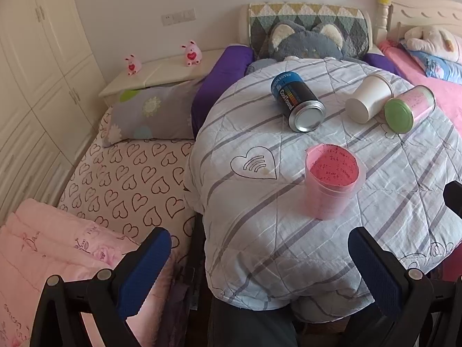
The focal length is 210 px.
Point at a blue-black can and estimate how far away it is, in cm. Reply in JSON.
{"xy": [298, 101], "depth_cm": 31.4}
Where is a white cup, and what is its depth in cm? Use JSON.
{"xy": [367, 97], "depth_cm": 32.7}
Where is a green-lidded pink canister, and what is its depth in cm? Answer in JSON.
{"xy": [408, 106], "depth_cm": 28.8}
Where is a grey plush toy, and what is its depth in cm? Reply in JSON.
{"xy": [304, 39], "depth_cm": 89.4}
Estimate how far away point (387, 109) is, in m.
0.330
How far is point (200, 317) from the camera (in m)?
0.628
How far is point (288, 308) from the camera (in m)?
0.363
